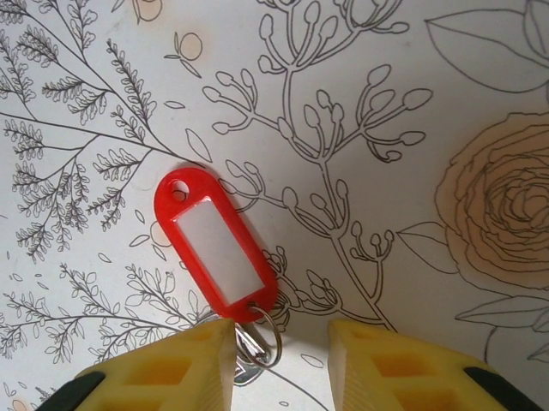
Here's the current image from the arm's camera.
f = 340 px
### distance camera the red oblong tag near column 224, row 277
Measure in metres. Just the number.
0.095

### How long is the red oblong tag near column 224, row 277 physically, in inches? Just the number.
1.9

